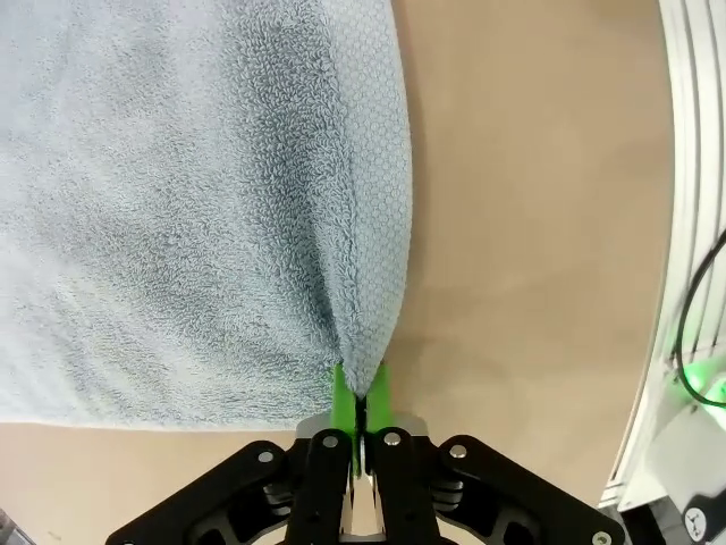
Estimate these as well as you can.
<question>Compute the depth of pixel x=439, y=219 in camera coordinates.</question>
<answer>about 12.9 cm</answer>
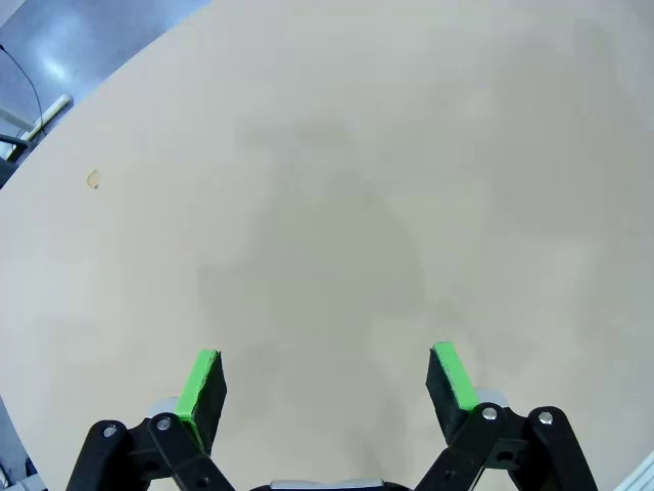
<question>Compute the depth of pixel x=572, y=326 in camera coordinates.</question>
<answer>about 23.0 cm</answer>
